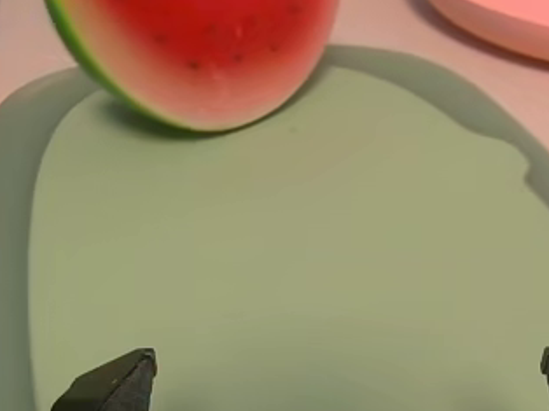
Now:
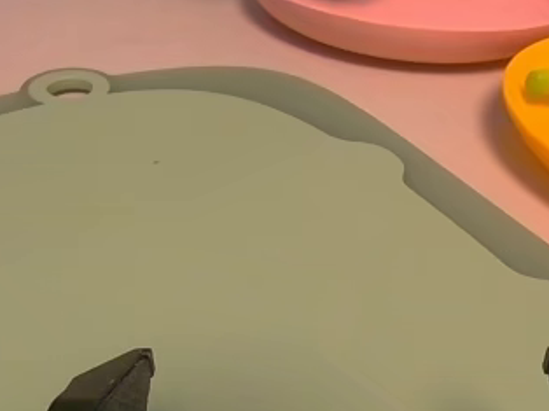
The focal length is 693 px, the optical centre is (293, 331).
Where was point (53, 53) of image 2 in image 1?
hidden
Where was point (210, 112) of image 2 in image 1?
[353, 92]
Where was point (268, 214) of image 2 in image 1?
[388, 194]
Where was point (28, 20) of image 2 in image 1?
out of view
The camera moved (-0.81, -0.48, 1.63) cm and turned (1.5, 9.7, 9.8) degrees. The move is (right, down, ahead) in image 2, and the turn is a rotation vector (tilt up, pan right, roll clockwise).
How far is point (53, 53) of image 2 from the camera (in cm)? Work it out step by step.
Match in image 1: hidden, so can't triangulate
Depth ≈ 34.0 cm
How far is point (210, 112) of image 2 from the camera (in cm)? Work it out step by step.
Match in image 1: (353, 92)
Lens distortion: small
With the camera's turn undone = (353, 92) rotated by (-1.5, -9.7, -9.8) degrees = (196, 114)
Disparity in x = 196 − 210 = -14 px
Pixels from centre = 196 − 293 = -97 px
Depth = (focal length × move right − pixels from centre × move ahead) / disparity = (693 × (-0.81) − (-97) × 1.63) / (-14) = (-561.33 − (-158.11)) / (-14) = -403.22 / (-14) = 28.8 cm
